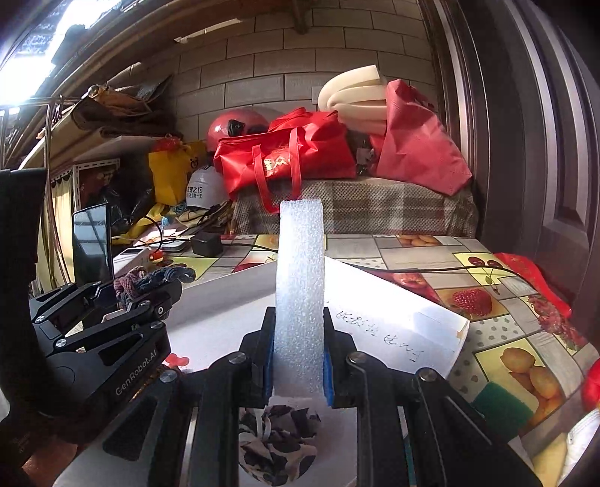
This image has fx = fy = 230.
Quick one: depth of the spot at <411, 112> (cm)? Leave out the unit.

49.2

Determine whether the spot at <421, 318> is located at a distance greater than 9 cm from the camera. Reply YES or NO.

YES

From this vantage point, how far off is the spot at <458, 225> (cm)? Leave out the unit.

53.7

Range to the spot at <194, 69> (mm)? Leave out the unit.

783

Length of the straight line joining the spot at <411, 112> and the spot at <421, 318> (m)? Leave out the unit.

0.567

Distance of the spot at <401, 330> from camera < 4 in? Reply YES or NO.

NO

